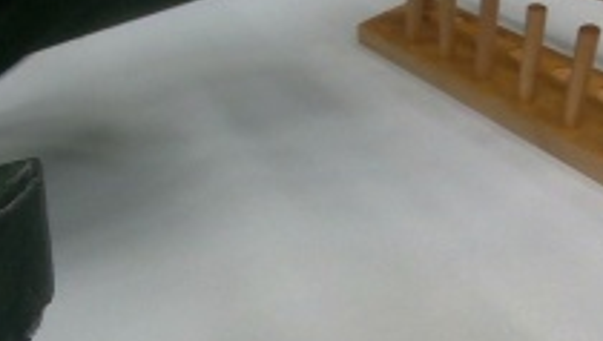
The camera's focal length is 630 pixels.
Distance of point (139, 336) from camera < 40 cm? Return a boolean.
true
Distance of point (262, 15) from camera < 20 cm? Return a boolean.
false
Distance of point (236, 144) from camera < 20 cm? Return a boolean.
false
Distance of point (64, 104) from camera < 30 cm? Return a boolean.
false
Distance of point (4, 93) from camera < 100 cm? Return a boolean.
true
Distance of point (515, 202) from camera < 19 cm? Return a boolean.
false
